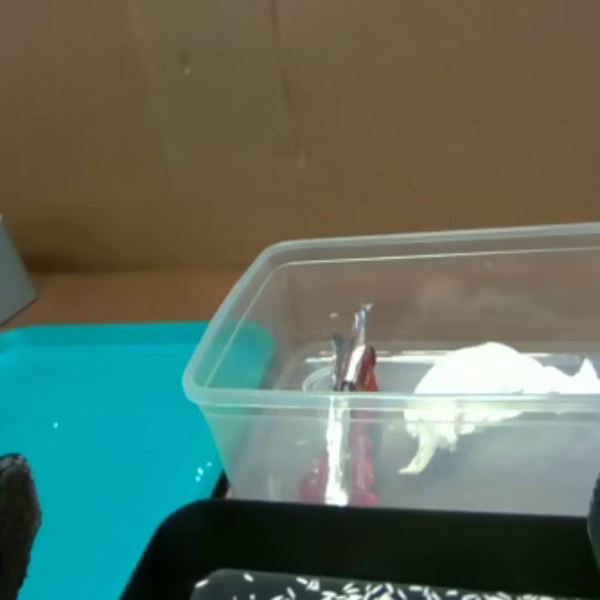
> Is the tub located at (550, 250) less than 180 millimetres from where the fingers end?
No.
